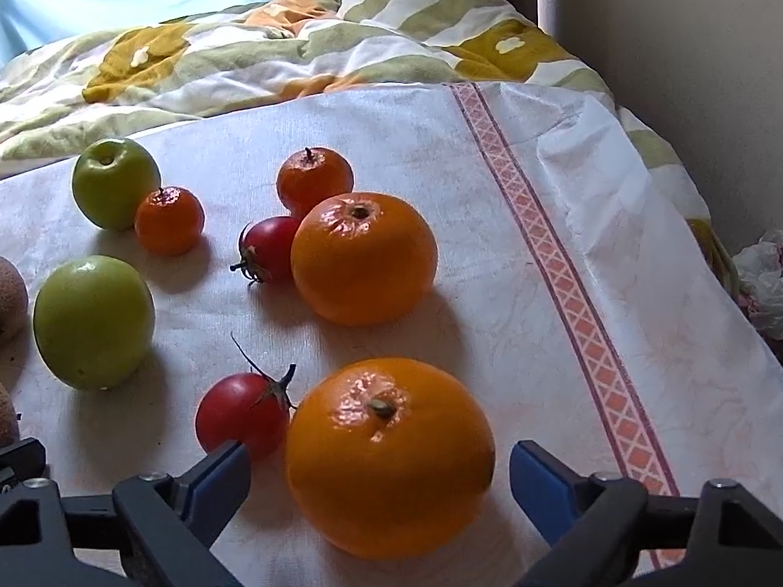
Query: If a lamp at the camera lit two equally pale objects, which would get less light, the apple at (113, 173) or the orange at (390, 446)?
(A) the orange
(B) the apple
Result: (B) the apple
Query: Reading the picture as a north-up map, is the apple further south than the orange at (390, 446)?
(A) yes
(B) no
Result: (B) no
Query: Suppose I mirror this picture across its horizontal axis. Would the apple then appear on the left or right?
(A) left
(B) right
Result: (A) left
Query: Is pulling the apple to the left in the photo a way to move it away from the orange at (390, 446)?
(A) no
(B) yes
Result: (B) yes
